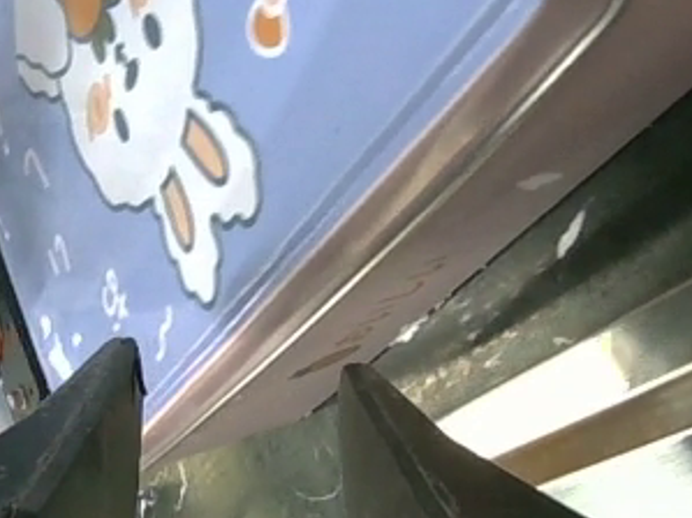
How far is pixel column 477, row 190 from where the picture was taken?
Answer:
Pixel column 477, row 190 is at a depth of 13.3 cm.
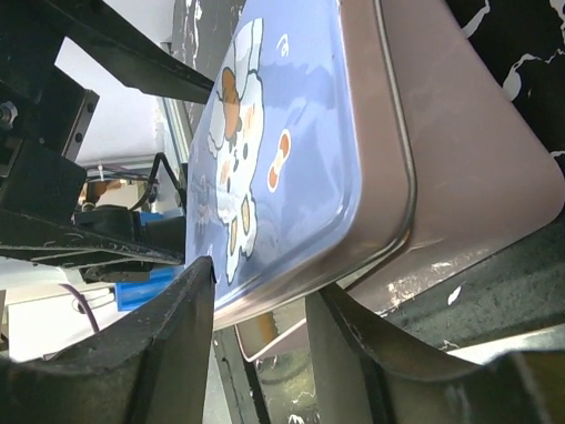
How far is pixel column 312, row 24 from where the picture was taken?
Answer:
Pixel column 312, row 24 is at a depth of 11.0 cm.
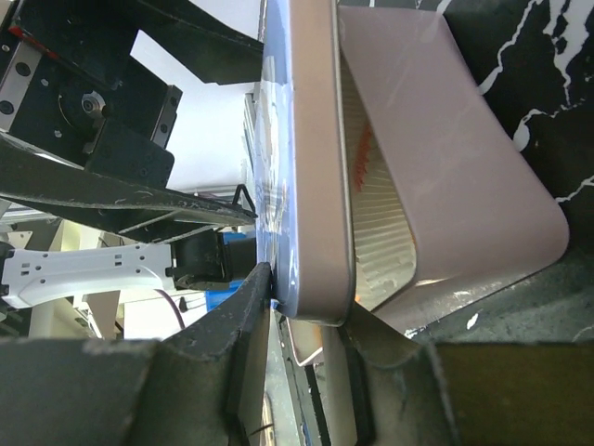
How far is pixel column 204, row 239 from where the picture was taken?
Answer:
Pixel column 204, row 239 is at a depth of 51.4 cm.
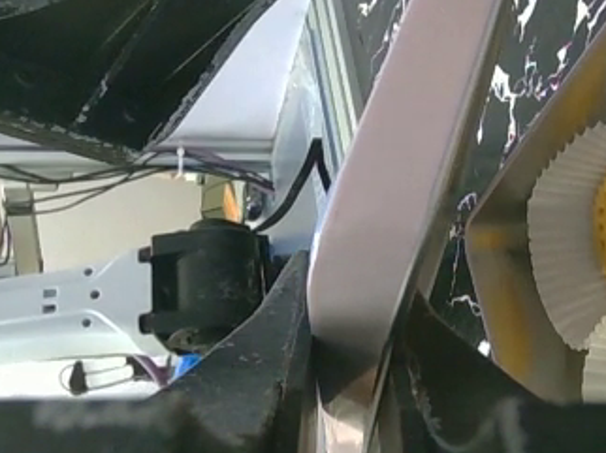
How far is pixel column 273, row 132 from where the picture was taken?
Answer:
Pixel column 273, row 132 is at a depth of 89.2 cm.
